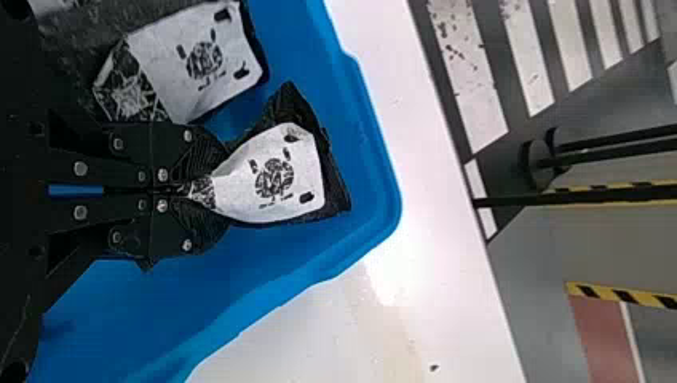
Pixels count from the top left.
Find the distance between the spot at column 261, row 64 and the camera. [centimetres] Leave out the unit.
22.8
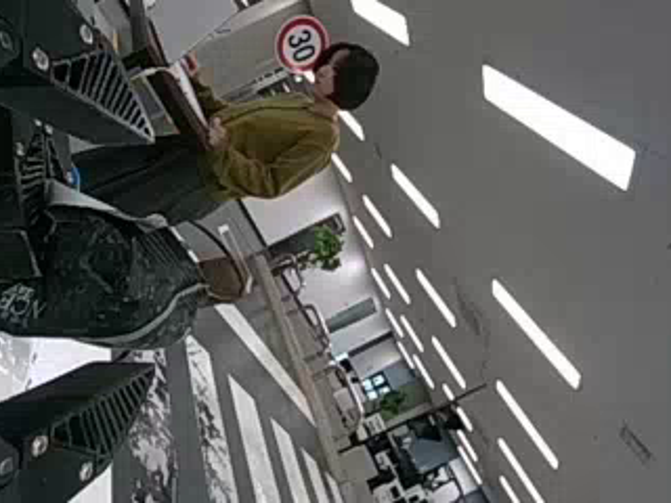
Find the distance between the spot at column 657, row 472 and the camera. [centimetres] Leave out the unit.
366.2
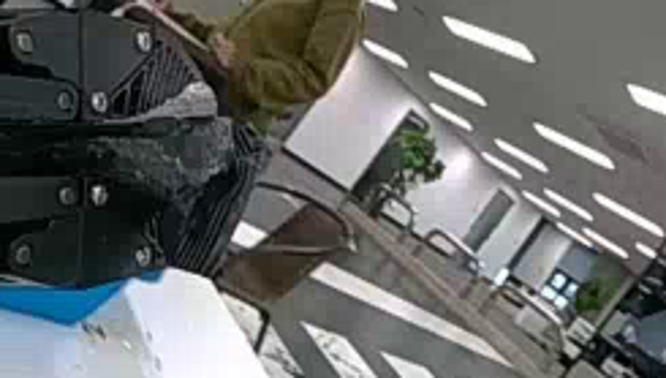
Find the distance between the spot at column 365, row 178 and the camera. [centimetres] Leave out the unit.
721.2
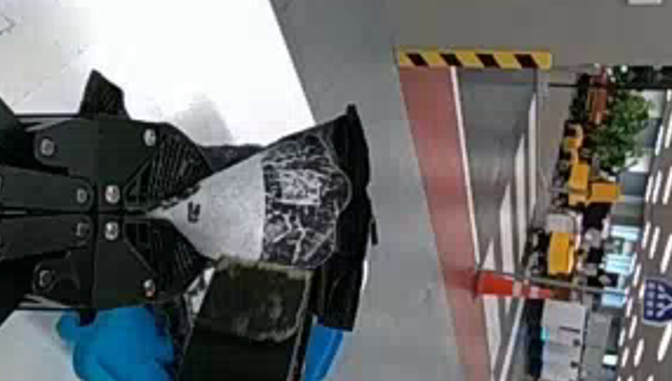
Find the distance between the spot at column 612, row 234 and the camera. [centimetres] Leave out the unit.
905.8
